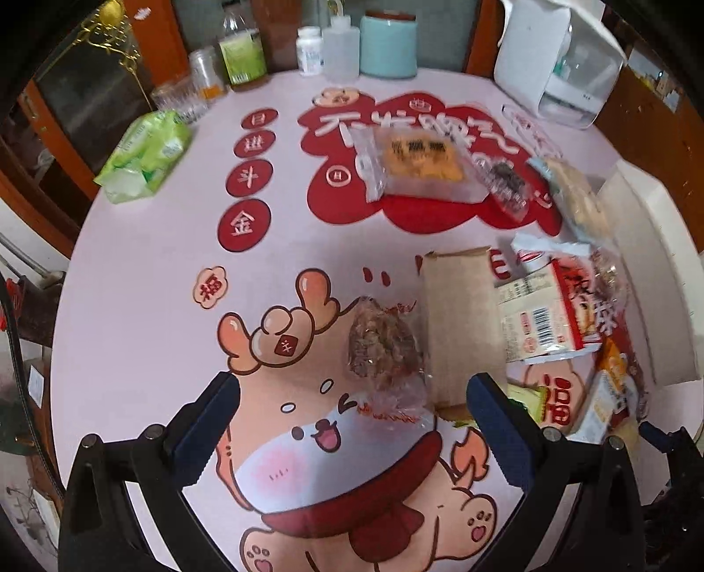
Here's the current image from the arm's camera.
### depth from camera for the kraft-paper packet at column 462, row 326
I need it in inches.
The distance between the lens and the kraft-paper packet at column 462, row 326 is 7.0 inches.

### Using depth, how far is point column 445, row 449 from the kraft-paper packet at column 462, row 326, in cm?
The direct distance between point column 445, row 449 and the kraft-paper packet at column 462, row 326 works out to 9.2 centimeters.

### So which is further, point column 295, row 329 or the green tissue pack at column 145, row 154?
Of point column 295, row 329 and the green tissue pack at column 145, row 154, the one with the larger depth is the green tissue pack at column 145, row 154.

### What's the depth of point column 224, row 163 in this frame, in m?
Point column 224, row 163 sits 0.276 meters from the camera.

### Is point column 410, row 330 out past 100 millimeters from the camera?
yep

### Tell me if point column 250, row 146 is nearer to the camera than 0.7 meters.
yep

